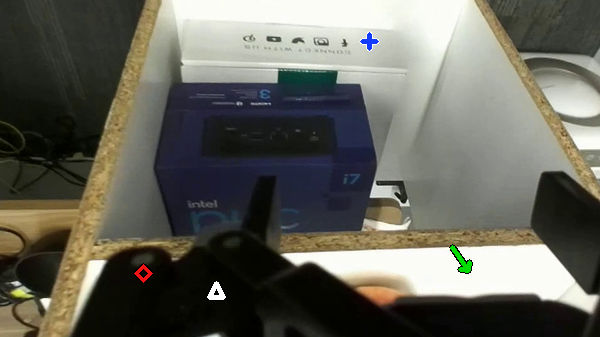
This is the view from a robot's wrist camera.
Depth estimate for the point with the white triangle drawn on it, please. 10.8 centimeters
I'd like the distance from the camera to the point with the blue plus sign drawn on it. 49.4 centimeters
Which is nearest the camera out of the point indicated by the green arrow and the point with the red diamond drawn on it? The point with the red diamond drawn on it
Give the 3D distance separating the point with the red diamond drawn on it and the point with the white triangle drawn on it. 1.7 centimeters
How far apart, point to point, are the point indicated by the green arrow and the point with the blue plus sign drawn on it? 29.3 centimeters
